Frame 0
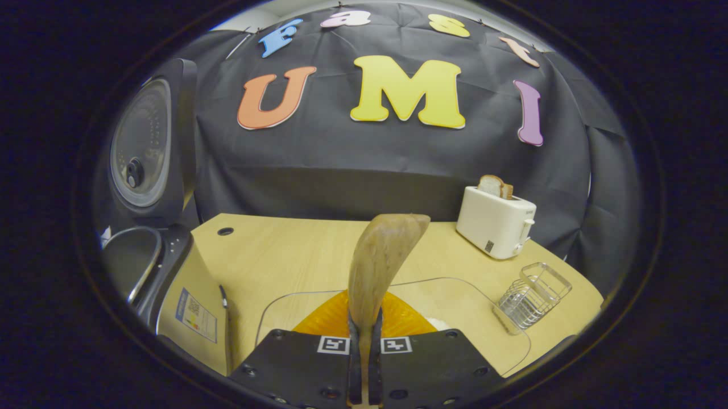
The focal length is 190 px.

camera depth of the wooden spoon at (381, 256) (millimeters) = 85
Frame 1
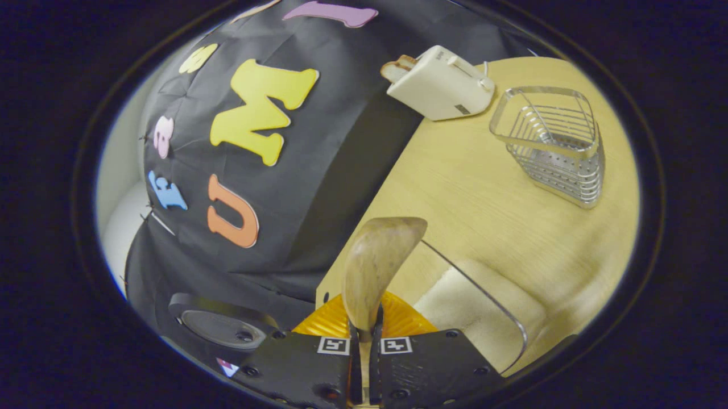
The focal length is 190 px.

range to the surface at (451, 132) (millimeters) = 375
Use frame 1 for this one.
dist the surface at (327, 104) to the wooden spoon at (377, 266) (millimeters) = 521
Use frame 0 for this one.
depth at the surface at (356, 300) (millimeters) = 88
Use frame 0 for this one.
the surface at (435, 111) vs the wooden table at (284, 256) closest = wooden table at (284, 256)
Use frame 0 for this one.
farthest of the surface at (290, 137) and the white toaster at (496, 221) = surface at (290, 137)
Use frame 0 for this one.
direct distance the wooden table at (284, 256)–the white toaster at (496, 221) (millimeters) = 490
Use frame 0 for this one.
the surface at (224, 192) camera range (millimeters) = 651
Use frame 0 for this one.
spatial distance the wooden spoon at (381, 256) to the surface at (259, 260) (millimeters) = 342
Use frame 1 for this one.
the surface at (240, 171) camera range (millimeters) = 533
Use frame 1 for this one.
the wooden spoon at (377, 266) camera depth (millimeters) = 84
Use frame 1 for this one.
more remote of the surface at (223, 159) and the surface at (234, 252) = surface at (234, 252)
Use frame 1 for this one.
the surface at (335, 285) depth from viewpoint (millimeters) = 626
